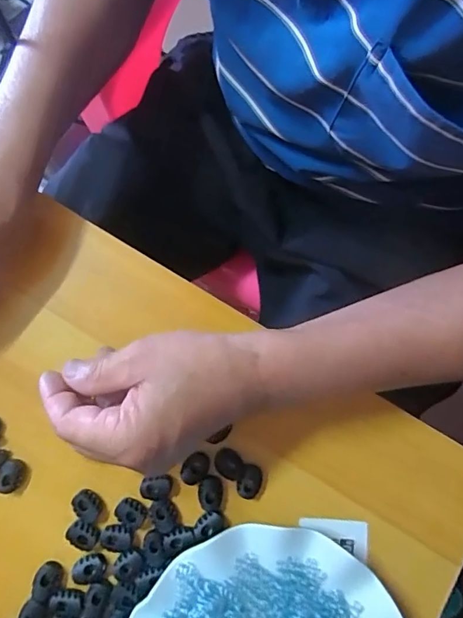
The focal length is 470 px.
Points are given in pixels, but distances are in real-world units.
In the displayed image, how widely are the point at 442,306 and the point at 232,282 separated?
0.310 metres

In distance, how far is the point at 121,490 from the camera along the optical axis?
13.90 inches

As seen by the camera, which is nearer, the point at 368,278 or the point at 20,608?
the point at 20,608

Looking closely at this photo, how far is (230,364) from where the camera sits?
0.268 meters

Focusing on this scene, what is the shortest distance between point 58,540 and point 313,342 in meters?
0.233

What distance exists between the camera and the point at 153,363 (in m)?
0.270

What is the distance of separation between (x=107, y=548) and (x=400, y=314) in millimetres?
257

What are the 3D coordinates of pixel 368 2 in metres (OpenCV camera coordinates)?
(0.070, -0.156, 0.221)

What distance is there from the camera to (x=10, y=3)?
1.897 ft

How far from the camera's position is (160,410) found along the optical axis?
258 millimetres

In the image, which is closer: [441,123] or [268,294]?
[441,123]

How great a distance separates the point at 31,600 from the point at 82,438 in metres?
0.157

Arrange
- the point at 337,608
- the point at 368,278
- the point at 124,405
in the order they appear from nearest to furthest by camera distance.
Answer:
the point at 124,405 → the point at 337,608 → the point at 368,278

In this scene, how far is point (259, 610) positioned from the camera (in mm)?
337

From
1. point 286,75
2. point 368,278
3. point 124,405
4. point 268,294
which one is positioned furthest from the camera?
point 268,294

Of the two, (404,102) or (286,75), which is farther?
(286,75)

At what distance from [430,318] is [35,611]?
325 mm

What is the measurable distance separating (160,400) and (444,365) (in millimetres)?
168

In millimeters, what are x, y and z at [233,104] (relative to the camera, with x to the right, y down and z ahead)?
(2, -173, 376)

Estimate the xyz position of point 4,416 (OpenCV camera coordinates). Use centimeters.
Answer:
(-16.8, 7.8, 35.9)

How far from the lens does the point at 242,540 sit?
33.7cm

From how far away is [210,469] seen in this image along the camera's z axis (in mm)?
354

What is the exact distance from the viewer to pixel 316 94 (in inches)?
11.60
